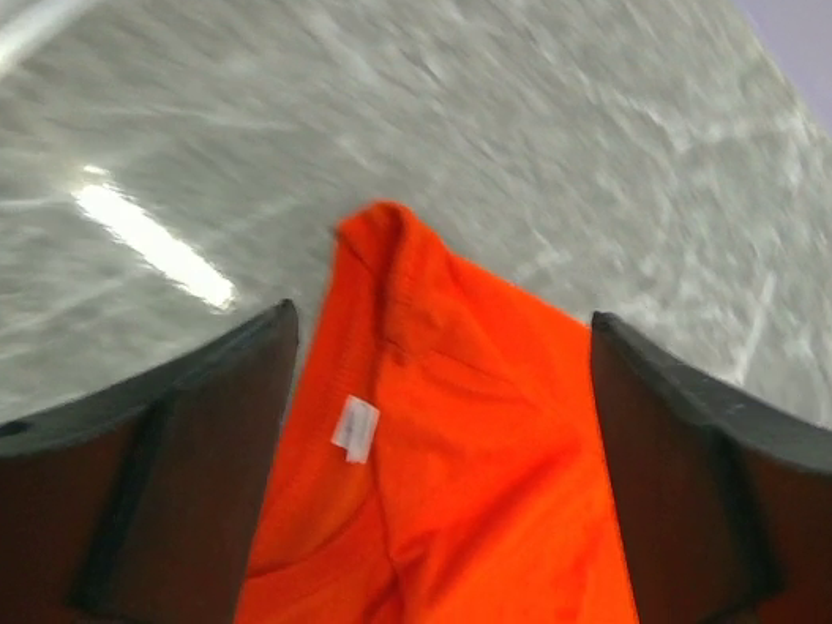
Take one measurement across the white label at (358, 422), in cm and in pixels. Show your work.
Physical size ≈ 3.0 cm
Opposite edges: (345, 458), (366, 402)
Size in pixels = sqrt((366 - 345)^2 + (458 - 402)^2) = 60 px
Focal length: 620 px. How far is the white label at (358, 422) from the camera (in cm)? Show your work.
Distance from the camera = focal length * physical size / size in pixels = 620 * 3.0 / 60 = 31.0 cm
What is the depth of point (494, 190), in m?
0.386
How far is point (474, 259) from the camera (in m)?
0.373
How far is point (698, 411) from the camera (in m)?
0.086
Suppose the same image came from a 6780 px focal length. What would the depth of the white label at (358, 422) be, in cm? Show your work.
Distance from the camera = focal length * physical size / size in pixels = 6780 * 3.0 / 60 = 339.0 cm
